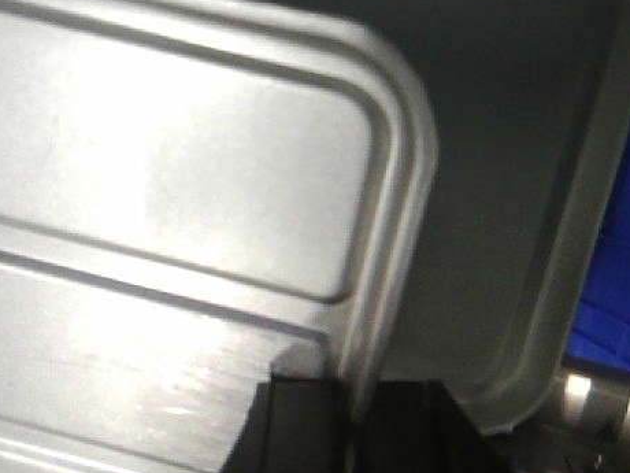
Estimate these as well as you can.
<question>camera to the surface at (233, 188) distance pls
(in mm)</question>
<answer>The distance between the lens and the surface at (233, 188) is 120 mm.</answer>
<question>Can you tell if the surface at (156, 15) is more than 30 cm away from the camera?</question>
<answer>no</answer>
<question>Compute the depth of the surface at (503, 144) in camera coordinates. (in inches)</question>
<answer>In camera coordinates, the surface at (503, 144) has a depth of 11.1 in.</answer>
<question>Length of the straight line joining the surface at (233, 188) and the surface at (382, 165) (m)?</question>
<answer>The actual distance between the surface at (233, 188) and the surface at (382, 165) is close to 0.027 m.</answer>
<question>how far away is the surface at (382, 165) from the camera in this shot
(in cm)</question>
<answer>The surface at (382, 165) is at a depth of 11.5 cm.</answer>
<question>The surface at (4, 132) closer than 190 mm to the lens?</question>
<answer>yes</answer>
